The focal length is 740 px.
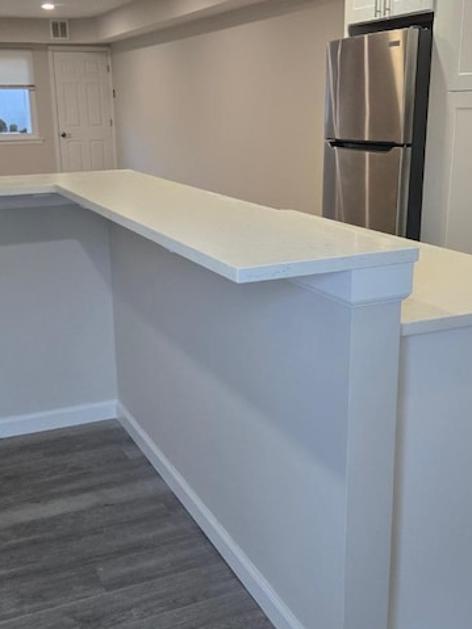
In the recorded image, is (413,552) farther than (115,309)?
No

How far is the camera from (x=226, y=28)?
677 centimetres

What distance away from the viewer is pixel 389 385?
153 cm

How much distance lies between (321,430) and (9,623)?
105 centimetres

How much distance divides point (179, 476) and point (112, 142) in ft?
27.5

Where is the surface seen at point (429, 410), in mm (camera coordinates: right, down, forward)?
(437, 218, 1697)

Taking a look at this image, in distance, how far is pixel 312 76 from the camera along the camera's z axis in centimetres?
563

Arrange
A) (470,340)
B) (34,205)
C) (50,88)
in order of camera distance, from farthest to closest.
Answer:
1. (50,88)
2. (34,205)
3. (470,340)

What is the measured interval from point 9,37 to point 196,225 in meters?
8.58

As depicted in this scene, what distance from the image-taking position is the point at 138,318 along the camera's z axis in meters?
2.87

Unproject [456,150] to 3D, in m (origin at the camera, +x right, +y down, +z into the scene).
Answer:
(1.03, -0.77, 3.52)

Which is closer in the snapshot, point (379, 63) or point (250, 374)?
point (250, 374)

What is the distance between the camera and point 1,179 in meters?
3.05

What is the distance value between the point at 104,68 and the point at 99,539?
8.76 m

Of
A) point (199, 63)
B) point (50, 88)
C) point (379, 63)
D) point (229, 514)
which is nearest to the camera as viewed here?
point (229, 514)

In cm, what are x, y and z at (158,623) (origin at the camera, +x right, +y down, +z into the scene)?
(-21, 83, 196)

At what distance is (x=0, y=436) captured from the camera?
10.1 ft

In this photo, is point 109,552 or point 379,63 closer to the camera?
point 109,552

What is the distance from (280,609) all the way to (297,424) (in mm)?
535

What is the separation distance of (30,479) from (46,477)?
0.19 ft

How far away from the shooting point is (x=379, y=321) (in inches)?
57.8

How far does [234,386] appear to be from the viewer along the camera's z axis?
6.75 ft

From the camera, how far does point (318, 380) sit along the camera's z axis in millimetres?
1608
